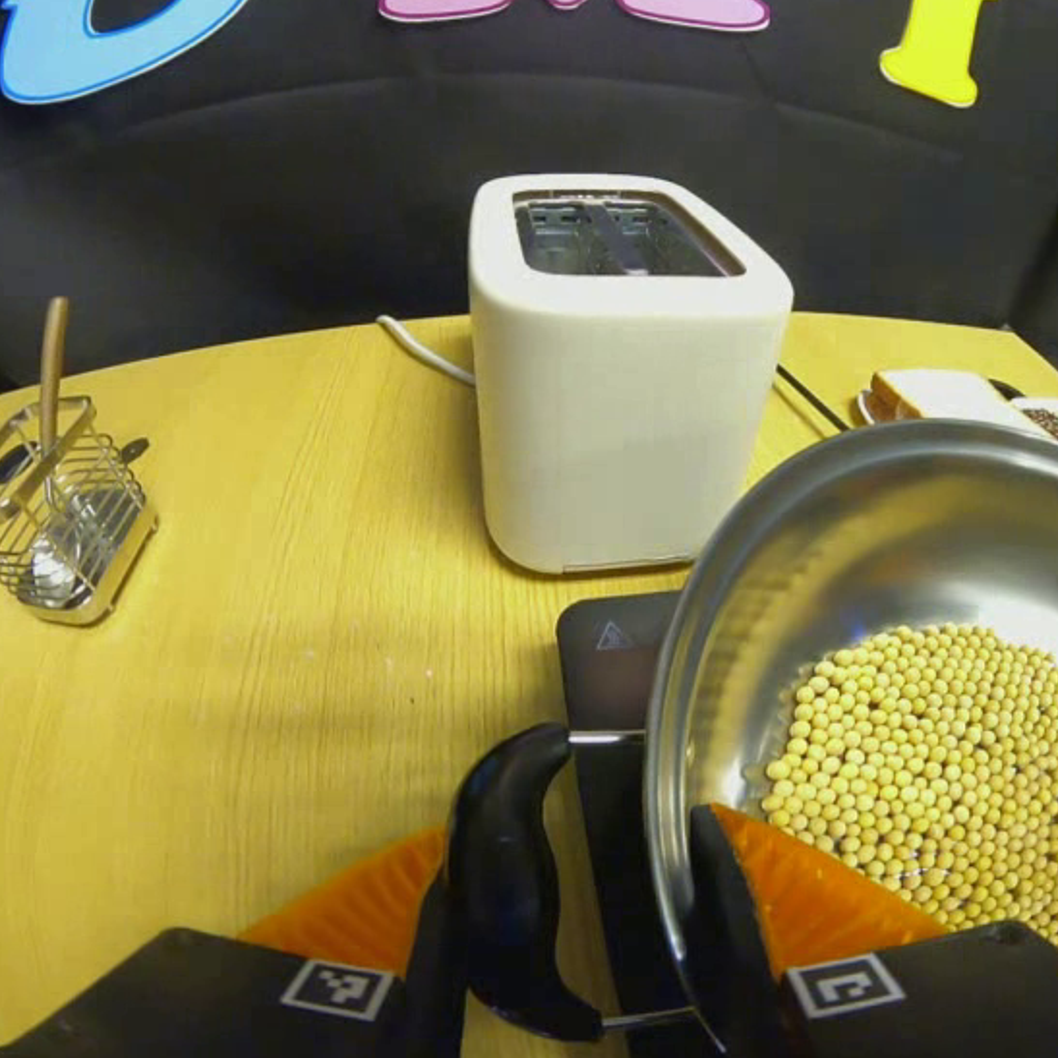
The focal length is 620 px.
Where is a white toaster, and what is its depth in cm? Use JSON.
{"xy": [621, 383], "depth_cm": 21.6}
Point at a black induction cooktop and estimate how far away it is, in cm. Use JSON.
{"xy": [608, 654], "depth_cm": 21.6}
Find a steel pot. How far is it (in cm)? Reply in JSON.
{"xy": [940, 529], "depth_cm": 20.5}
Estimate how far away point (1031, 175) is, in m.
0.52
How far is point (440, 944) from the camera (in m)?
0.08
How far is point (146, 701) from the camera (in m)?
0.24
